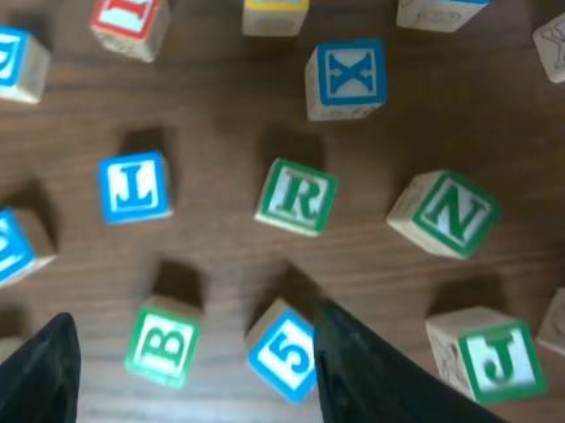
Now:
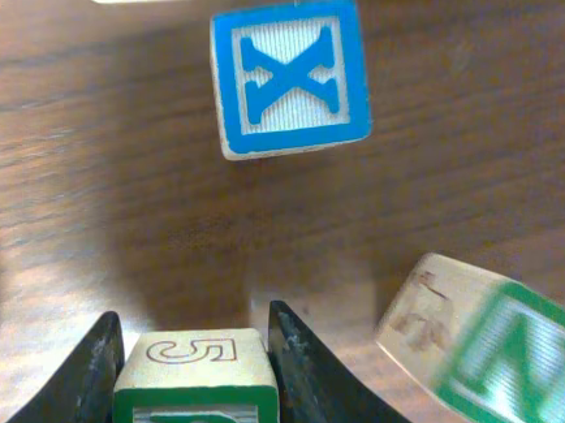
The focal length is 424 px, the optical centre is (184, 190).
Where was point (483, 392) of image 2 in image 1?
[435, 221]
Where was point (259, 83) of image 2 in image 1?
[337, 75]
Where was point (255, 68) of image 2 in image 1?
[335, 68]
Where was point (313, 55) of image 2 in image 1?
[362, 64]
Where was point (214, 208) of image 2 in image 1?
[301, 145]
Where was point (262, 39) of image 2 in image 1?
[338, 56]
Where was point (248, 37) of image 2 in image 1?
[332, 54]
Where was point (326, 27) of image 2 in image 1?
[368, 53]
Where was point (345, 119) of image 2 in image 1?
[375, 94]
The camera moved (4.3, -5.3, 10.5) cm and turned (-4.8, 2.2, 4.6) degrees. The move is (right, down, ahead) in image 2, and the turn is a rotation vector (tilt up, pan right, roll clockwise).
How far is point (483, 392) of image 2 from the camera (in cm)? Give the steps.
Same point in image 1: (435, 221)
Lens distortion: small
Without the rotation = (435, 221) rotated by (4.8, -2.2, -4.6) degrees = (414, 166)
Shift in y = 166 - 392 = -226 px
Pixels from centre = 166 - 190 = -24 px
Depth = (focal length * move down - pixels from centre * move ahead) / shift = (424 * (-5.3) - (-24) * 10.5) / (-226) = (-2247.2 - (-252)) / (-226) = -1995.2 / (-226) = 8.8 cm
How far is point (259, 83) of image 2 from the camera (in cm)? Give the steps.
Same point in image 1: (337, 75)
Lens distortion: small
Without the rotation = (337, 75) rotated by (4.8, -2.2, -4.6) degrees = (312, 26)
Shift in y = 26 - 83 = -57 px
Pixels from centre = 26 - 190 = -164 px
Depth = (focal length * move down - pixels from centre * move ahead) / shift = (424 * (-5.3) - (-164) * 10.5) / (-57) = (-2247.2 - (-1722)) / (-57) = -525.2 / (-57) = 9.2 cm
